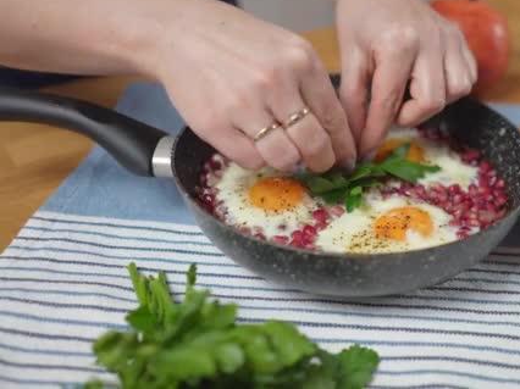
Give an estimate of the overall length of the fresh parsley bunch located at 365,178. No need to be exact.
0.09 m
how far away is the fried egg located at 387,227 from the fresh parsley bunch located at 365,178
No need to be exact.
0.06 m
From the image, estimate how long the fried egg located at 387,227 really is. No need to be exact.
0.09 m
